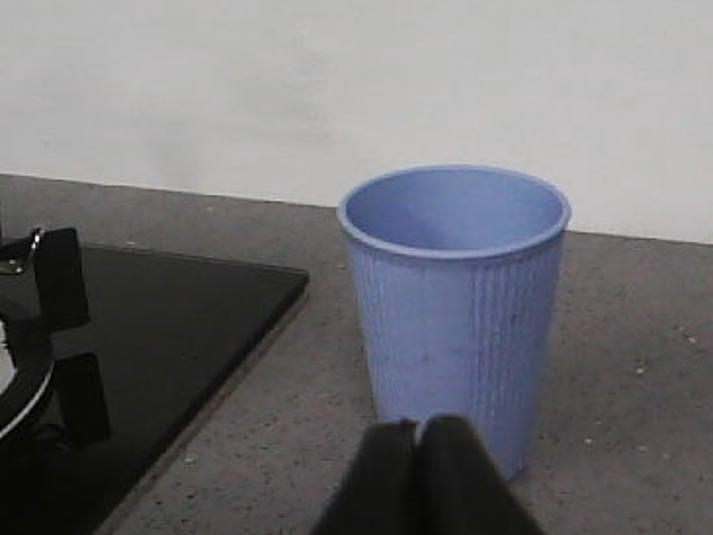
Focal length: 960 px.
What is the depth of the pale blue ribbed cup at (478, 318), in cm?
33.5
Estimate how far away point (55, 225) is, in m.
0.586
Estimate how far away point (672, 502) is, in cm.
36.1
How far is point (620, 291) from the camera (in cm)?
51.8
